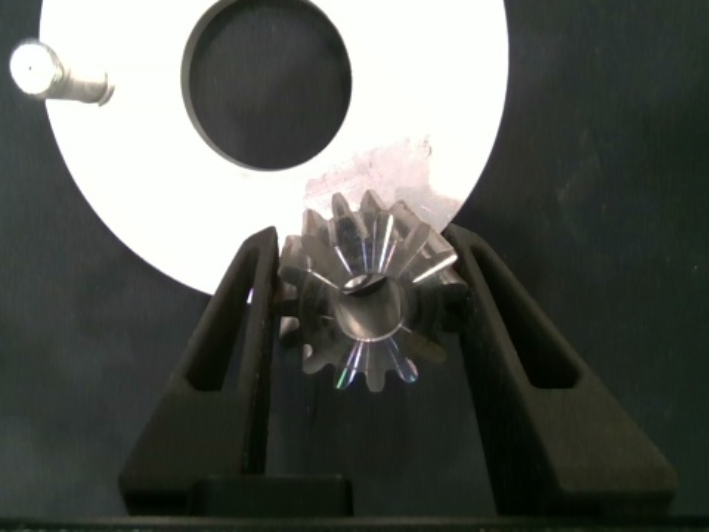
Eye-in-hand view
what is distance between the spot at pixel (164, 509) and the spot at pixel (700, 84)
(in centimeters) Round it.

Approximately 16 cm.

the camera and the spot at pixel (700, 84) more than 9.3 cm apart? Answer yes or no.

Yes.

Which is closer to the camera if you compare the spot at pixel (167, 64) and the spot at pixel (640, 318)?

The closer one is the spot at pixel (167, 64).

